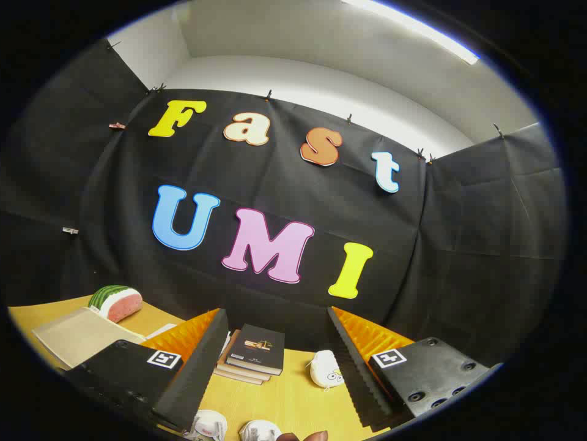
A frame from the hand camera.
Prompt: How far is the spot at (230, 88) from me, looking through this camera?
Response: 41.5 inches

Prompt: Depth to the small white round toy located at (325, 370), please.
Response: 17.7 inches

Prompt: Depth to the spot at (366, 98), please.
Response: 48.2 inches

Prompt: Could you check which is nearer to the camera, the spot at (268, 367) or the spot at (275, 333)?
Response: the spot at (268, 367)

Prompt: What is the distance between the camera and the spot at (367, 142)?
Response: 41.2 inches

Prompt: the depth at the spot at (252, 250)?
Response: 33.9 inches

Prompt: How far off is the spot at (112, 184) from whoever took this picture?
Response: 29.8 inches

